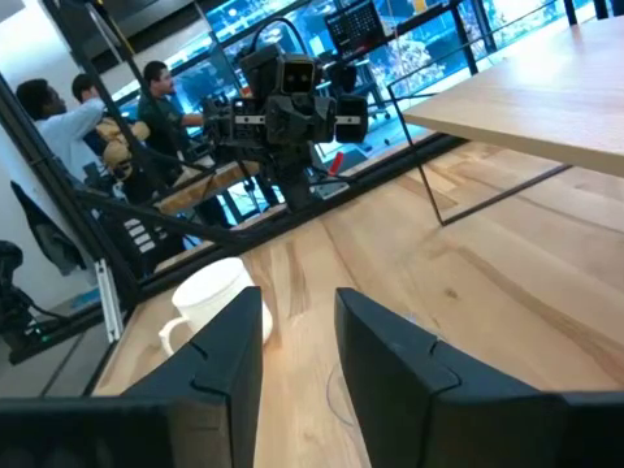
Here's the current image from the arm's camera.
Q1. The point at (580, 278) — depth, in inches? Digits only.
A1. 14.1

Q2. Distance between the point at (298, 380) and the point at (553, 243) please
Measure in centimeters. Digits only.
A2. 26.4

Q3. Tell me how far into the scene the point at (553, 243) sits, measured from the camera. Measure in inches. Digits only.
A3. 16.1

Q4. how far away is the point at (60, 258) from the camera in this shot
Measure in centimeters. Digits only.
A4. 399.4

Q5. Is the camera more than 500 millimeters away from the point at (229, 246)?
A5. yes

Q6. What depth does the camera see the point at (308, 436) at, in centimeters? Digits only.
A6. 32.4

